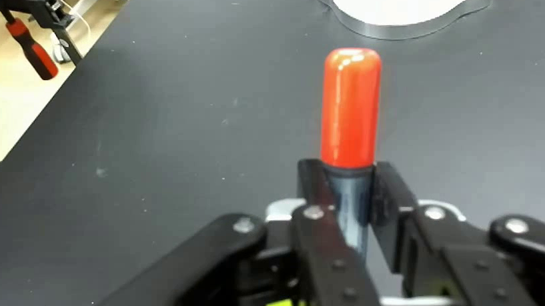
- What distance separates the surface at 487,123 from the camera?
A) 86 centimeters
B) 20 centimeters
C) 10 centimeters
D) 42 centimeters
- D)
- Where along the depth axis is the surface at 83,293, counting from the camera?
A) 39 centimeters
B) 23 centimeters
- A)
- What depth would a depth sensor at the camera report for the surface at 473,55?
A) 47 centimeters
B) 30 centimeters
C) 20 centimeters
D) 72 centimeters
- A)
